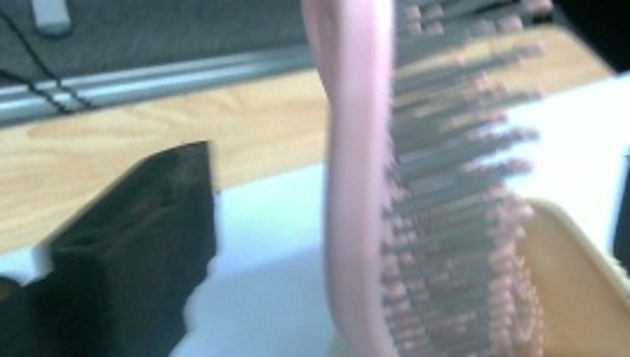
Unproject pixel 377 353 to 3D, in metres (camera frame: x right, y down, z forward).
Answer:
(0.010, 0.027, 0.079)

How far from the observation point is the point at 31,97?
3.565 ft

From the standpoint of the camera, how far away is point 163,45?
4.089ft

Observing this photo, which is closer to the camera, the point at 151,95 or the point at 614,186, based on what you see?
the point at 614,186

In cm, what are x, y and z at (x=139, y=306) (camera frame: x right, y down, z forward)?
(-2.3, 1.7, 7.2)

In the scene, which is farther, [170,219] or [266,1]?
[266,1]

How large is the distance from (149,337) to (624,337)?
0.521ft

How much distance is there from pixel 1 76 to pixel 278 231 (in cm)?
106.7

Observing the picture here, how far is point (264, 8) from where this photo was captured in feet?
4.588

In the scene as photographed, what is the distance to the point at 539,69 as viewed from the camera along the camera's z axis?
0.445 m

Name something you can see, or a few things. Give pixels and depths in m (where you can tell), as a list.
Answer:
- pink hairbrush (412, 179)
- cream cup (577, 341): 0.186 m

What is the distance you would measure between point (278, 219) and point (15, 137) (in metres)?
0.166

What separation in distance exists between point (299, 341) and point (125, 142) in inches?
6.60

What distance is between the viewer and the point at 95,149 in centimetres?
32.1

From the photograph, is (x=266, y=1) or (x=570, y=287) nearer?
(x=570, y=287)

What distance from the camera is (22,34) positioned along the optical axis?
3.912 feet

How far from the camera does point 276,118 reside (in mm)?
358

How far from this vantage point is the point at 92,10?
1279mm
